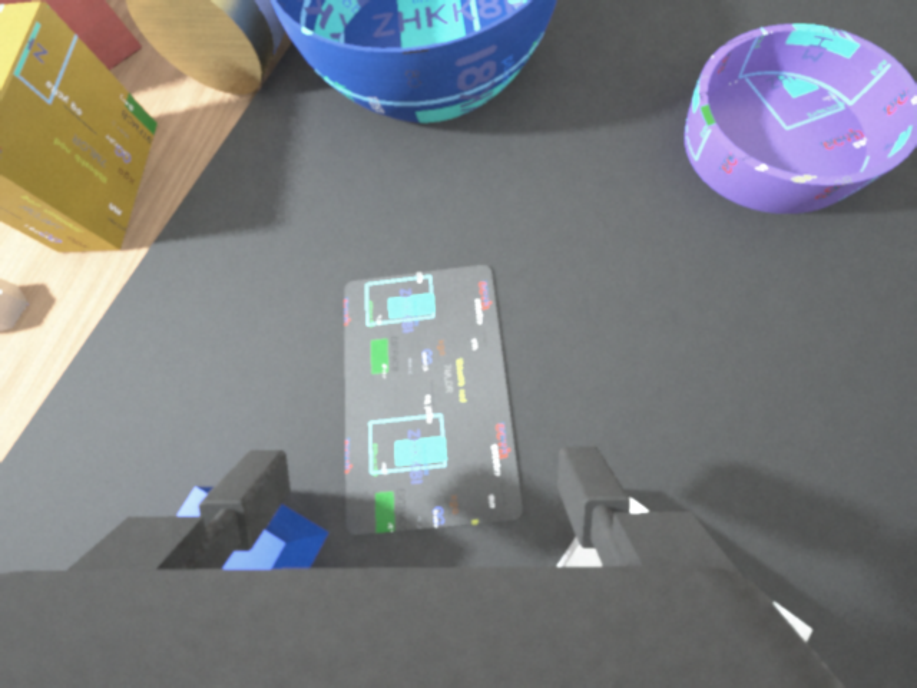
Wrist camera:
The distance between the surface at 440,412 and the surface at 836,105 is 18.5 cm.
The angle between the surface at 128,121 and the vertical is 0 degrees.
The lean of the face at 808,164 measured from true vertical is 90 degrees.
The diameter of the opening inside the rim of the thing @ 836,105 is 6.3 cm.
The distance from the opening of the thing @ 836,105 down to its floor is 1.6 cm.
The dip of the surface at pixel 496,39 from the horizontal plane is 87 degrees.
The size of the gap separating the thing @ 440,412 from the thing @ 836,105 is 8.5 cm.
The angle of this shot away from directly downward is 19 degrees.
